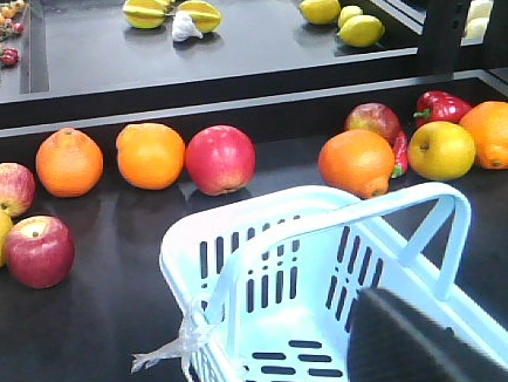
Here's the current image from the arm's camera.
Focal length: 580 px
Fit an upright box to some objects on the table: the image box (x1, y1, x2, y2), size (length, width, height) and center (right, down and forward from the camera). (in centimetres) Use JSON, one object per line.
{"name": "red apple", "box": [4, 216, 75, 288], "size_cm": [7.1, 5.8, 6.5], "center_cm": [-23.7, 7.6, 62.8]}

